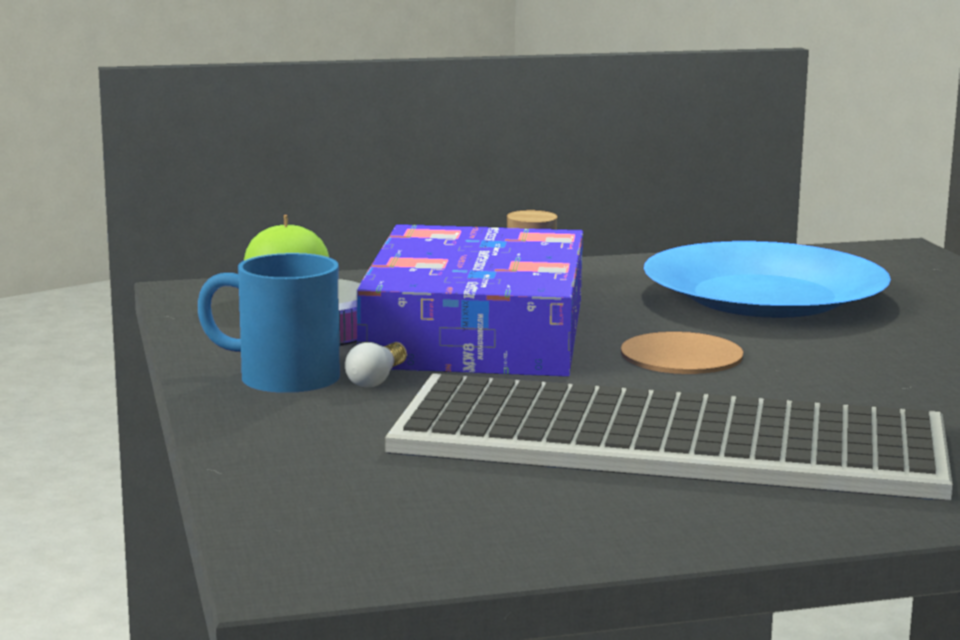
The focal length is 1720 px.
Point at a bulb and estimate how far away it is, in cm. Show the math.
Position in the image: (373, 362)
Edges: (359, 345), (387, 374)
Span in pixels = sqrt((387 - 359)^2 + (374 - 345)^2) = 40 px
Physical span ≈ 2.9 cm
Depth = focal length * physical span / span in pixels = 1720 * 2.9 / 40 = 124.7 cm
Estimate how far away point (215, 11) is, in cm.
495.7
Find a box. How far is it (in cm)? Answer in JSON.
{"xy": [475, 299], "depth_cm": 127.2}
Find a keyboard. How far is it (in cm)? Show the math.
Position in the image: (678, 436)
Edges: (405, 410), (947, 456)
Span in pixels = sqrt((947 - 405)^2 + (456 - 410)^2) = 544 px
Physical span ≈ 35.5 cm
Depth = focal length * physical span / span in pixels = 1720 * 35.5 / 544 = 112.2 cm
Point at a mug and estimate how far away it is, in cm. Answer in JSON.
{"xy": [282, 321], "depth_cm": 122.7}
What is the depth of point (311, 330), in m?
1.24
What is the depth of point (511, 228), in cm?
148.5
